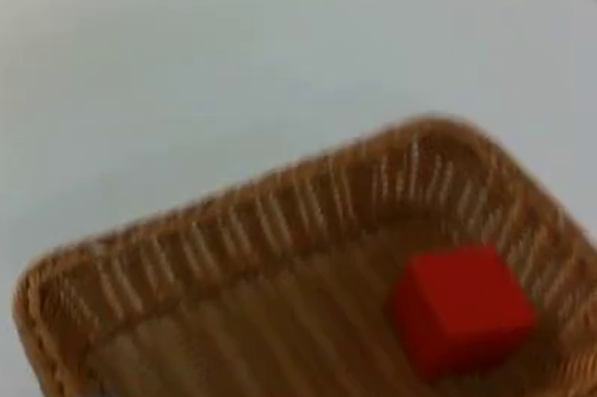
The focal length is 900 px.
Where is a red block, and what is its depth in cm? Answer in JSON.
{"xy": [460, 310], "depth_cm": 45.6}
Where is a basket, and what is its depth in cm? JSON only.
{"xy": [230, 314], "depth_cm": 51.3}
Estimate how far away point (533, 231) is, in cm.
50.8
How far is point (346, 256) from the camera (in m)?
0.540
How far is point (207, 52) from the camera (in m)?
0.668
